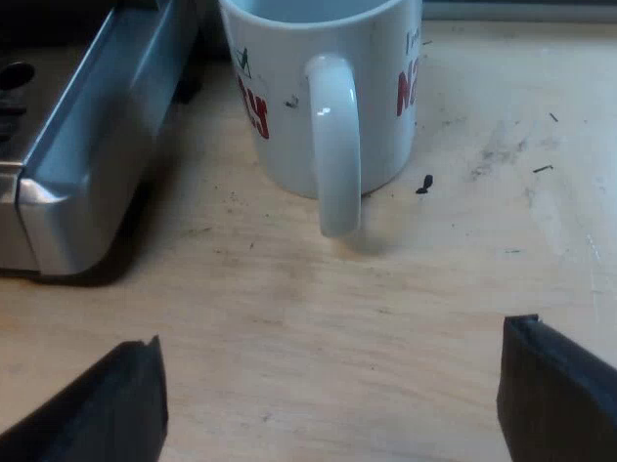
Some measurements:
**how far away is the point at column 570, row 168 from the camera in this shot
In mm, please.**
about 289 millimetres

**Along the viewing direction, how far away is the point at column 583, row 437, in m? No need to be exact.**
about 0.08 metres

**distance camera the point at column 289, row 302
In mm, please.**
about 256 millimetres

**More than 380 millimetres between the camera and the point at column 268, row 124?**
no

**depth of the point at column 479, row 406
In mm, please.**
about 219 millimetres

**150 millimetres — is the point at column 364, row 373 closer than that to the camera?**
no

